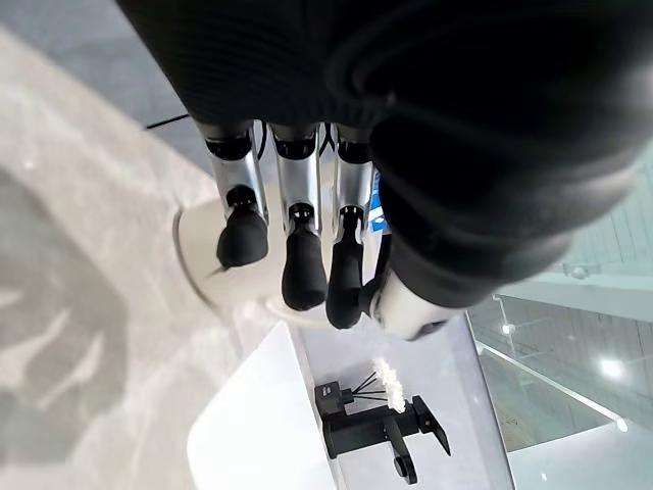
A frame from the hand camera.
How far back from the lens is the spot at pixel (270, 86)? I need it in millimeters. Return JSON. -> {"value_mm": 63}
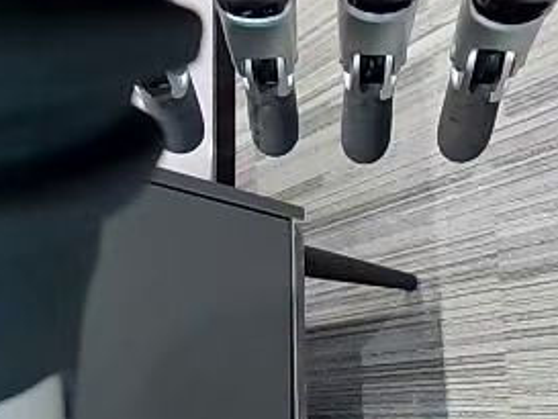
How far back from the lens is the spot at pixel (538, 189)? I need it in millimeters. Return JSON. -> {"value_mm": 747}
